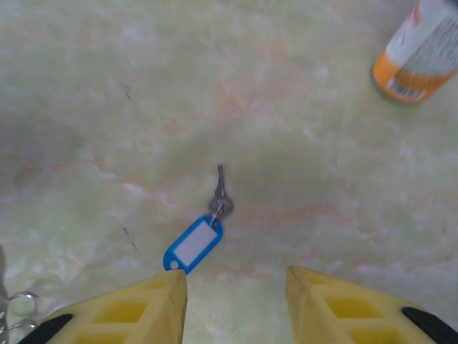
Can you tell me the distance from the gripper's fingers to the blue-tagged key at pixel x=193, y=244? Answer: roughly 4.1 inches
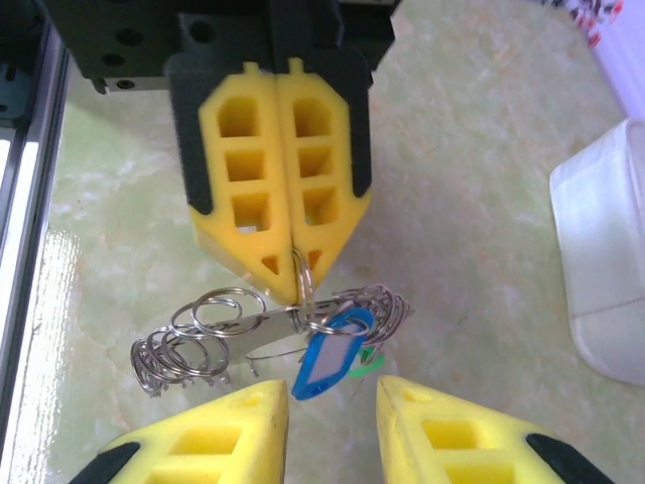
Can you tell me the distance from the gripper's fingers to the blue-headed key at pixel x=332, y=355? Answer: roughly 1.0 inches
